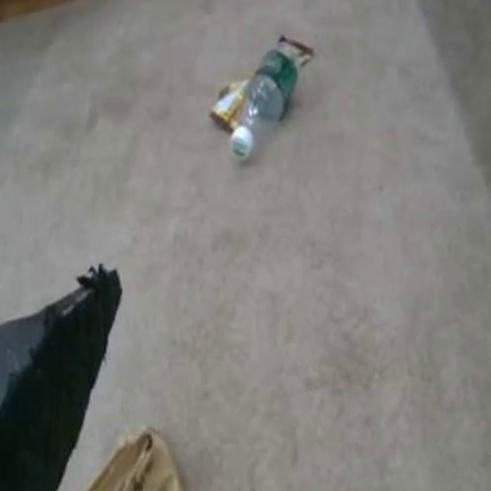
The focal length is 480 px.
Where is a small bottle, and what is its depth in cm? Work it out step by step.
Pixel: (271, 89)
Opposite edges: (246, 99), (283, 114)
Size in pixels = √((283 − 246)² + (114 − 99)²) = 40 px
Physical size ≈ 6.0 cm
Depth = focal length × physical size ÷ size in pixels = 480 × 6.0 ÷ 40 = 72.0 cm
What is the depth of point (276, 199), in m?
0.630
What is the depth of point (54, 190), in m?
0.754
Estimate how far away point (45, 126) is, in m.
0.883
